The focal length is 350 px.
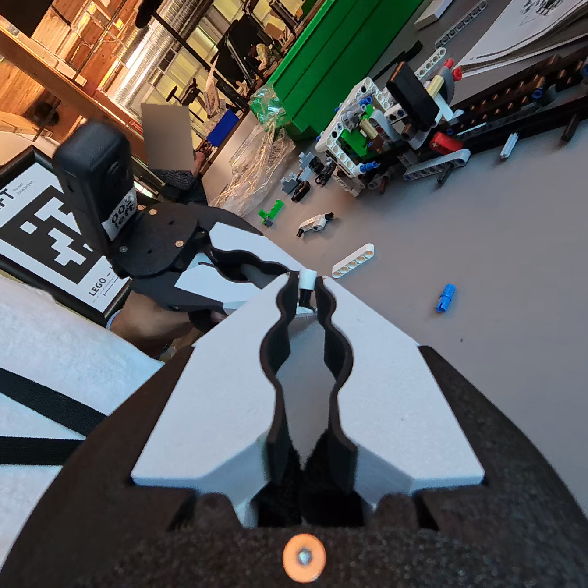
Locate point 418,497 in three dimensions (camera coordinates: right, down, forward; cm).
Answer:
(2.2, 3.6, 5.9)

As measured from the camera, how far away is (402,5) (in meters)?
0.554

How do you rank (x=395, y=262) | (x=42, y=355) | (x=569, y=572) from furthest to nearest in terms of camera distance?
(x=42, y=355) > (x=395, y=262) > (x=569, y=572)

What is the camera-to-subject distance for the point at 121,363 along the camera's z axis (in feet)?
0.996

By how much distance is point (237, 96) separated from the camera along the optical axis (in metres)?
2.704

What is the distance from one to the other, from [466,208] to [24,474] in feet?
1.007

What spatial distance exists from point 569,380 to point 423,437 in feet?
0.272

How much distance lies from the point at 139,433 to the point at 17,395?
231 mm

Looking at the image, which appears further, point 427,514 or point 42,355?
point 42,355

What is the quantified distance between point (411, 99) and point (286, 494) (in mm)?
234

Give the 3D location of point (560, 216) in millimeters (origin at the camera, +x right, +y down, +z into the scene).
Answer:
(120, -34, 155)

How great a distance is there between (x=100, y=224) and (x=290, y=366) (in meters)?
0.166

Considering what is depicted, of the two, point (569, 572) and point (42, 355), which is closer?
point (569, 572)

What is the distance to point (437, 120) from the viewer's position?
238 mm

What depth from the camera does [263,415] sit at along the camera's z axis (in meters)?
0.075

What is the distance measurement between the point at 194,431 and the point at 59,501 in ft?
0.079

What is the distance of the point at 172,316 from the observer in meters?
0.313

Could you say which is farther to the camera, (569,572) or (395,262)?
(395,262)

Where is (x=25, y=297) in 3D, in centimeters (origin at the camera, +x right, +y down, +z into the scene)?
(-21.7, 0.5, 29.9)

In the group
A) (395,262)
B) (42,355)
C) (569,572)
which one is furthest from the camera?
(42,355)

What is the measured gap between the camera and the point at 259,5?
509.8 cm

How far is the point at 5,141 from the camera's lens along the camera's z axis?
473.6 cm

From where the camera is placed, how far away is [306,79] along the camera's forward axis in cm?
55.4
